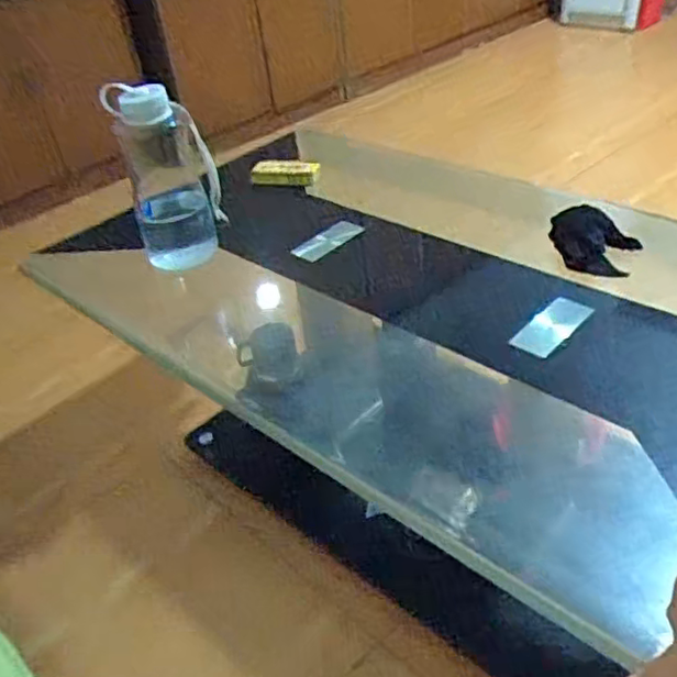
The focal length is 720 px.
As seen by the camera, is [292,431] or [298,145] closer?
[292,431]

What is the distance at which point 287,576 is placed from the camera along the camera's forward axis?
1.181 m

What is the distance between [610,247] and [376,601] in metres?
0.641

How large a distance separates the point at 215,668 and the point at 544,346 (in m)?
0.689

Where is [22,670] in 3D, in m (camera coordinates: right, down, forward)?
(-0.314, 0.330, 0.710)

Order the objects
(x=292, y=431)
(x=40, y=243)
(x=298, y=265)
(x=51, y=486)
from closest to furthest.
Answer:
(x=292, y=431) → (x=298, y=265) → (x=51, y=486) → (x=40, y=243)

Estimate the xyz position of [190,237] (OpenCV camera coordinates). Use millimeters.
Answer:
(-238, -162, 1150)

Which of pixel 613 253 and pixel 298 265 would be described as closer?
pixel 613 253

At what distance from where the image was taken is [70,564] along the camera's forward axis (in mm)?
1248

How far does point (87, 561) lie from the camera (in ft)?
4.112

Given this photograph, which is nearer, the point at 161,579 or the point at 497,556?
the point at 497,556

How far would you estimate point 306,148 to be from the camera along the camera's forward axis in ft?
4.844

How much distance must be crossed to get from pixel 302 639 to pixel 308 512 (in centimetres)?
23.1

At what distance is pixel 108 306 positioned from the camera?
122.2cm

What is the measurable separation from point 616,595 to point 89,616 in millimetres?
879

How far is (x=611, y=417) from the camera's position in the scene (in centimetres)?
78.0

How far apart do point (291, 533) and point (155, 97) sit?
2.429 feet

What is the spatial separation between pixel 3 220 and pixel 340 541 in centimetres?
96.9

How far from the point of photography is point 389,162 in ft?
4.681

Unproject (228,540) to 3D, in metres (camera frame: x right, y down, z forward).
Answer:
(-0.193, 0.352, 1.248)

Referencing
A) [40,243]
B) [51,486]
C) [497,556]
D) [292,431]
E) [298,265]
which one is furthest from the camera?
[40,243]

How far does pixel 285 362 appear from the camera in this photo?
110.7 cm

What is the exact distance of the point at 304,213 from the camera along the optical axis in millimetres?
1311
